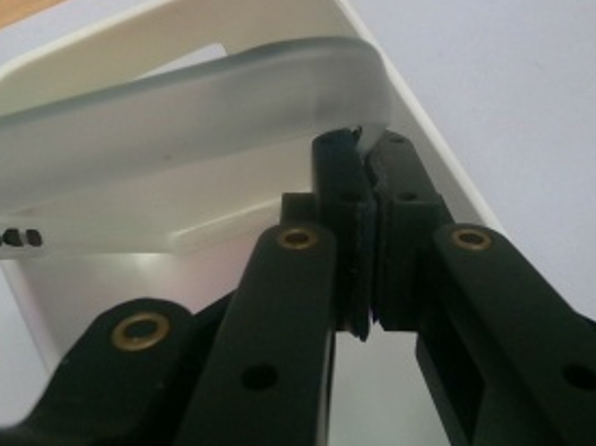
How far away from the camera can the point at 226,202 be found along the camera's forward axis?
7.11 inches

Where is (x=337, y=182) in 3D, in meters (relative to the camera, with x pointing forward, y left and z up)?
(0.094, -0.008, 0.008)

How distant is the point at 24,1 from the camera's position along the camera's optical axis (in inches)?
10.22

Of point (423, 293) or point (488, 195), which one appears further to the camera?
point (488, 195)

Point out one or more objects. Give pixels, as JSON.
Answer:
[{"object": "frosted translucent lid", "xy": [135, 130]}]

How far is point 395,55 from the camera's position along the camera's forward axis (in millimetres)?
222

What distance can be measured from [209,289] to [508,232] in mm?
127

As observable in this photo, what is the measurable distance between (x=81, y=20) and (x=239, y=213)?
132 mm

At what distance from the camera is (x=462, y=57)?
0.22 meters

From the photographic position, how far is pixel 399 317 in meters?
0.09

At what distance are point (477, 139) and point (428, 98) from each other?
3.0 cm

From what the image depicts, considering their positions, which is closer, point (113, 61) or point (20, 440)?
point (20, 440)

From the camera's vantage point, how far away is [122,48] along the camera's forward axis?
0.11 meters

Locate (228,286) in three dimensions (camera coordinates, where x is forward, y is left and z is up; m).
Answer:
(0.192, 0.027, -0.026)

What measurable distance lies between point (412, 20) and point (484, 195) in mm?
95

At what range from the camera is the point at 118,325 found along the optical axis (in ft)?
0.22

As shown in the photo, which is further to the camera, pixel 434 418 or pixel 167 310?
pixel 434 418

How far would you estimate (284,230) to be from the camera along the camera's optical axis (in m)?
0.09
